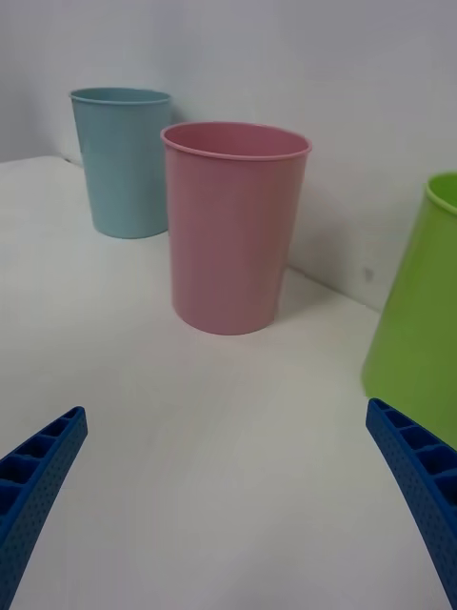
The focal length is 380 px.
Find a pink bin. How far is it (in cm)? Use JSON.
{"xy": [237, 229], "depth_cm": 38.6}
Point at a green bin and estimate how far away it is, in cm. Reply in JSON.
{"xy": [419, 315], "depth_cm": 31.2}
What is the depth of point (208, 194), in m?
0.367
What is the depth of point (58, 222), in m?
0.707
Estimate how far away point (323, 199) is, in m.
0.535
